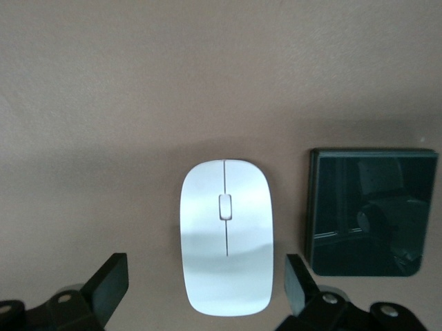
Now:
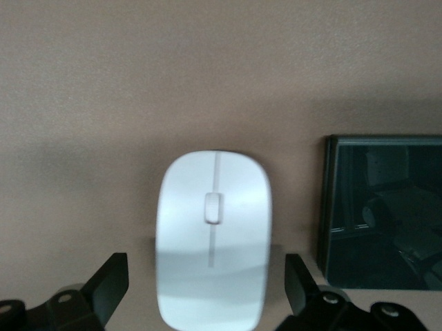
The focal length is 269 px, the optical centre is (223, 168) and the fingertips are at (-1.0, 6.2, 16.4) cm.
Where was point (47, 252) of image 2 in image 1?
[73, 248]
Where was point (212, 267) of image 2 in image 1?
[226, 256]
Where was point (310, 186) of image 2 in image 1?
[298, 191]
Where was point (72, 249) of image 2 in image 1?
[94, 246]
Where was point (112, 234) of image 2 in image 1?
[130, 232]
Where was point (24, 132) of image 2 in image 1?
[57, 145]
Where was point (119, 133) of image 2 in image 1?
[138, 146]
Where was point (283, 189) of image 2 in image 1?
[276, 193]
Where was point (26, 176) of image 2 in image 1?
[57, 183]
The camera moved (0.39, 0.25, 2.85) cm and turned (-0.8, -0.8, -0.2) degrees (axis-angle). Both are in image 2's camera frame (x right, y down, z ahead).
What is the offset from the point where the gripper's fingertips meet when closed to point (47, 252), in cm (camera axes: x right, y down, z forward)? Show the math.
Match in image 1: (73, 248)
Lens distortion: small
Without the rotation = (73, 248) rotated by (0.8, 0.8, 0.2) degrees = (78, 243)
Parallax in x = 78 - 47 = 31 px
Pixels from centre = 78 - 223 = -145 px
Depth = (focal length · move right - pixels from centre · move ahead) / parallax = (269 · 0.39 - (-145) · 2.85) / 31 = (104.91 - (-413.25)) / 31 = 518.16 / 31 = 16.7 cm
Right of the camera ≈ -11.1 cm
Down from the camera ≈ 5.3 cm
From the fingertips = (right, down, depth) - fingertips = (-11.1, 5.3, 16.7) - (-1.0, 6.2, 16.4) = (-10.1, -0.9, 0.3) cm
Is that point where the fingertips would close? no
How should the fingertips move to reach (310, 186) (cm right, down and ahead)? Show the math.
Match in image 1: (298, 191)
Lens distortion: small
Without the rotation = (298, 191) rotated by (0.8, 0.8, 0.2) degrees = (302, 188)
Parallax in x = 302 - 310 = -8 px, too small to triangulate
Estimated depth ≈ 14.6 cm
Right of the camera = (x - centre x) · depth / focal length = (310 - 223) · 14.6 / 269 = 4.7 cm
Down from the camera = (y - centre y) · depth / focal length = (186 - 168) · 14.6 / 269 = 1.0 cm
From the fingertips = (right, down, depth) - fingertips = (4.7, 1.0, 14.6) - (-1.0, 6.2, 16.4) = (5.7, -5.2, -1.8) cm
Is that point where the fingertips would close? no
